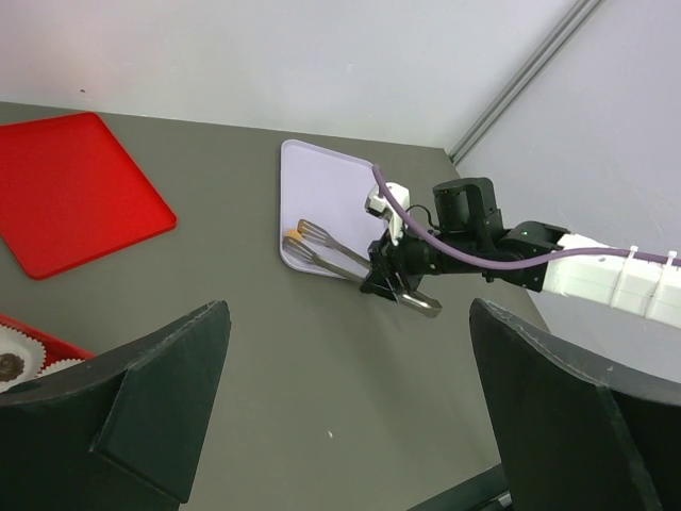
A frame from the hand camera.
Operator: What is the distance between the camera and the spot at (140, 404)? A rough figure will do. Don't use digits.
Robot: nine centimetres
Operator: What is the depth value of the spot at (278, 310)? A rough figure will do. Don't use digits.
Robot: sixty-two centimetres
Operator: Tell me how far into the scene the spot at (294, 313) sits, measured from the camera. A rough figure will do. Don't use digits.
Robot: sixty-three centimetres
